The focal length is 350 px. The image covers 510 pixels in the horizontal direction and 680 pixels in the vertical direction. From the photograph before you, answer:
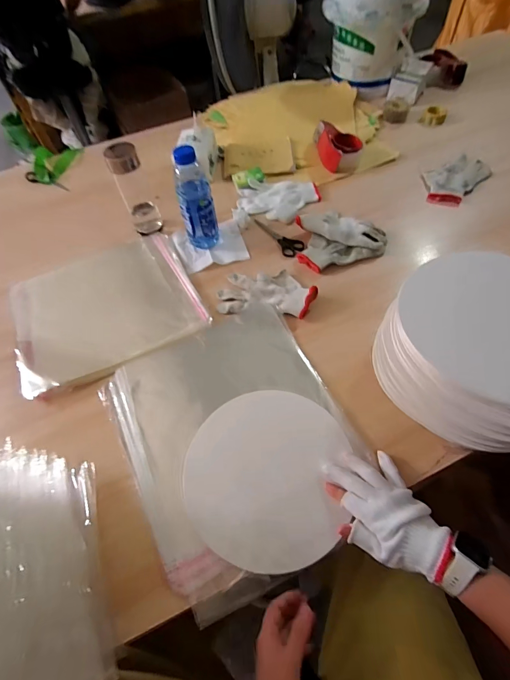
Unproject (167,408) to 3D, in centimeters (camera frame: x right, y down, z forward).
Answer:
(-14.0, 11.0, 55.4)

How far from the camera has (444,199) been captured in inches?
31.45

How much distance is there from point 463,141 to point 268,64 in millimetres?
713

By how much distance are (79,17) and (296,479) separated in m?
2.336

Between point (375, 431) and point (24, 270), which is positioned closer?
point (375, 431)

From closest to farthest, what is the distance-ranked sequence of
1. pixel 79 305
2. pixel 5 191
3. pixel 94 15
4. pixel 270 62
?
pixel 79 305
pixel 5 191
pixel 270 62
pixel 94 15

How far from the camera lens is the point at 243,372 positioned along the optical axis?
0.585m

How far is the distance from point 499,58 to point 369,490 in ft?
5.039

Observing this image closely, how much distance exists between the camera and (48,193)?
93.6 centimetres

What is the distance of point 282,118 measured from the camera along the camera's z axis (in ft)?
3.375

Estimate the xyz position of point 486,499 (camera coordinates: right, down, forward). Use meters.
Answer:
(0.636, 0.439, 0.952)

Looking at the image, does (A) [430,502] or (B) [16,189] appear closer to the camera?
(B) [16,189]

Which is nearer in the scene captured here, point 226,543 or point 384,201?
point 226,543

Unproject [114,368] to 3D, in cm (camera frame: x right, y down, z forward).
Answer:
(-24.6, 4.9, 60.5)

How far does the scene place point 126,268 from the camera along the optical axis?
79.4 cm

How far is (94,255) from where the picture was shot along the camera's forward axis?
80.4 centimetres

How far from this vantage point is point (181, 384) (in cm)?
57.8

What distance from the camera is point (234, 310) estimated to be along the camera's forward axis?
662 mm

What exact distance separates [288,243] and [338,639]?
2.228ft

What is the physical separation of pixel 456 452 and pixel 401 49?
1.159m

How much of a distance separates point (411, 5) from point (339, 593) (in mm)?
1362

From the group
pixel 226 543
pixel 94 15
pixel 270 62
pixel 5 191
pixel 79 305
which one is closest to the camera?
pixel 226 543

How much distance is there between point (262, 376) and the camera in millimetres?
577
